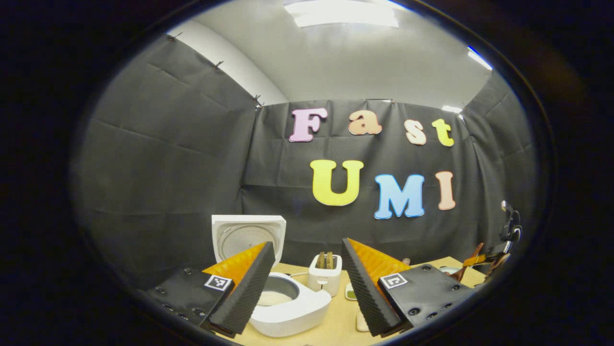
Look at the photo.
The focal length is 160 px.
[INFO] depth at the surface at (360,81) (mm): 2075
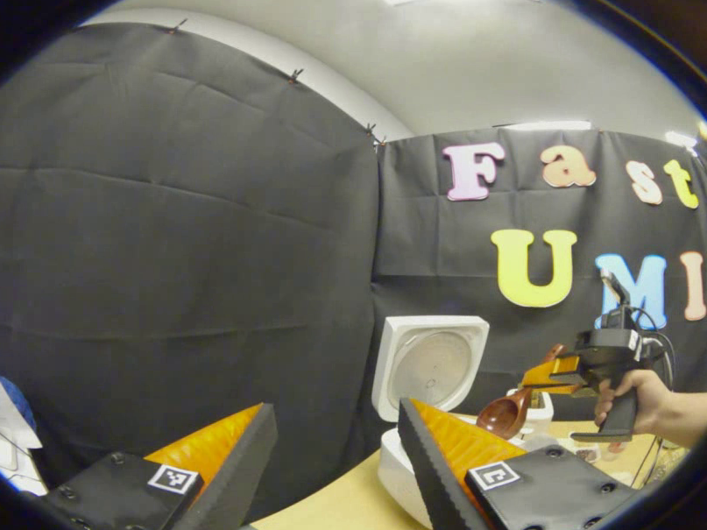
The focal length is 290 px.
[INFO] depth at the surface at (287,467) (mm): 787
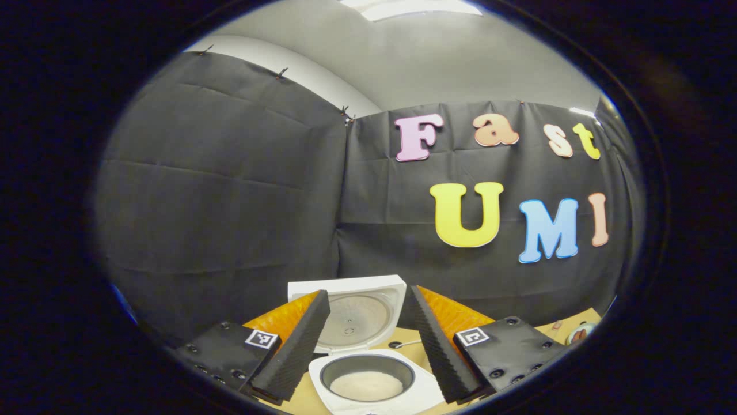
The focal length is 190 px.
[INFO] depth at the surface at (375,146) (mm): 1068
